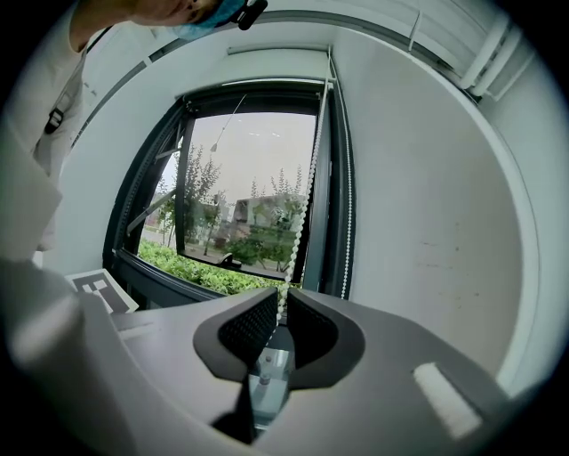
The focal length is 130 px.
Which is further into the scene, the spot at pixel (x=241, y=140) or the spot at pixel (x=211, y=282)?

The spot at pixel (x=211, y=282).

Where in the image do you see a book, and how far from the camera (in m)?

I can't answer that: there isn't a book in the photo.

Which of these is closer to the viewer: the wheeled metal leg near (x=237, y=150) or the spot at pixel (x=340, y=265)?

No wheeled metal leg in view, so I can't say.

